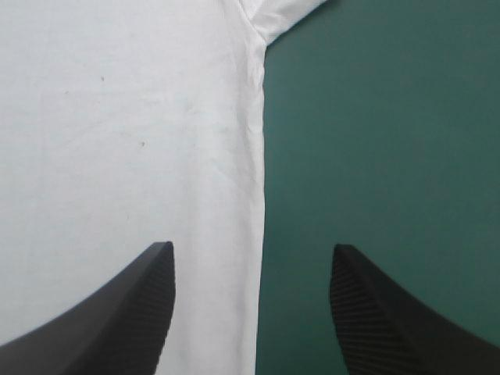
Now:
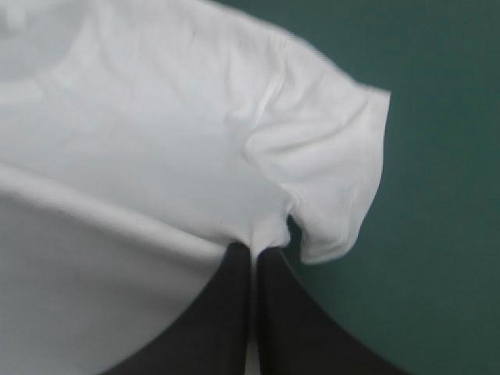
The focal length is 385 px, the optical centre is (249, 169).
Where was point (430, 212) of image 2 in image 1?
[384, 105]
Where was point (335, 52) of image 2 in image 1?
out of view
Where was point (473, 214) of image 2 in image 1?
[426, 105]
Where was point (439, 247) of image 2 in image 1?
[393, 140]
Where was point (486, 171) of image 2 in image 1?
[437, 60]
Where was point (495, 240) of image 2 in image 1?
[447, 129]
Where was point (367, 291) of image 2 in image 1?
[323, 190]
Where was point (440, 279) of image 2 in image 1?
[394, 172]
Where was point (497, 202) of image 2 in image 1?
[448, 92]
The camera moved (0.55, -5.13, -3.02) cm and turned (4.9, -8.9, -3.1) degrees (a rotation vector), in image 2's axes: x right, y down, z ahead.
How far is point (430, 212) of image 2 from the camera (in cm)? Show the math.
Match in image 1: (384, 105)
Lens distortion: small
Without the rotation = (384, 105) rotated by (-4.9, 8.9, 3.1) degrees = (456, 145)
Shift in y = 145 - 212 = -67 px
Pixels from centre = 145 - 169 = -24 px
Depth = (focal length * move down - pixels from centre * move ahead) / shift = (385 * (-5.13) - (-24) * (-3.02)) / (-67) = (-1975.05 - 72.48) / (-67) = -2047.53 / (-67) = 30.6 cm
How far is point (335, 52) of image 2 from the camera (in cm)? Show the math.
Match in image 1: out of view, so can't triangulate
Depth: about 32.9 cm
